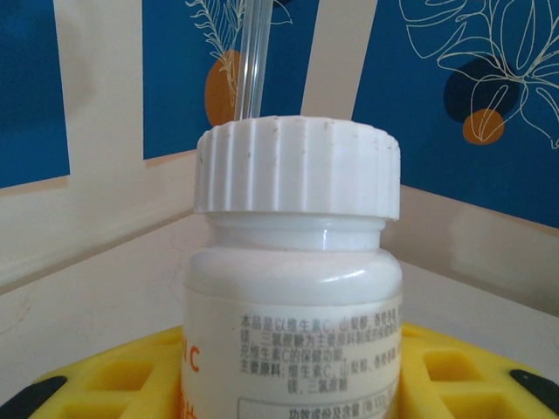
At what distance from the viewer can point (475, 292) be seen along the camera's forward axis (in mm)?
576

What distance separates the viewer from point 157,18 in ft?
1.687

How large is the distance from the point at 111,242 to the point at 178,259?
0.401ft

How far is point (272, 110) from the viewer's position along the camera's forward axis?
29.75 inches

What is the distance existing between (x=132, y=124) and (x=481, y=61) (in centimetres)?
56.8

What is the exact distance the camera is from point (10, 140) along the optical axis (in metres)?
0.393

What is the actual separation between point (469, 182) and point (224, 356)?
65.6cm

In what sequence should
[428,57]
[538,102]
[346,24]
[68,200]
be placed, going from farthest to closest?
1. [346,24]
2. [428,57]
3. [538,102]
4. [68,200]

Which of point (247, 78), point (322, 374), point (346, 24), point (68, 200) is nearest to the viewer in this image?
point (322, 374)

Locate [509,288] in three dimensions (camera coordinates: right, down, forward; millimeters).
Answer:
(416, 144, 616)

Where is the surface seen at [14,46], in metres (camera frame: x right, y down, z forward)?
(-0.289, -0.177, 0.370)

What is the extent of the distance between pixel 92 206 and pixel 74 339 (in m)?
0.211

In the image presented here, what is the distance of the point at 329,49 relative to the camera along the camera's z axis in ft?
2.173

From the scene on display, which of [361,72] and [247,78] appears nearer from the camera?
[361,72]

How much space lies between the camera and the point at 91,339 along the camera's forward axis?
1.230ft

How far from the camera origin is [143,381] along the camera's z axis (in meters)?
0.067

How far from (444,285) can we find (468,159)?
224 millimetres

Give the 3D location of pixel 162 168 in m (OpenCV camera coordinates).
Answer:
(-0.211, -0.073, 0.614)

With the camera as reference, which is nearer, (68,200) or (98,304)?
(98,304)

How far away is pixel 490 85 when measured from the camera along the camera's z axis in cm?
55.5

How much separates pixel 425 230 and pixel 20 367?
2.095 feet

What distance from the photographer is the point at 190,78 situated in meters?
0.611

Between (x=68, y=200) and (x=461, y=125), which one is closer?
(x=68, y=200)
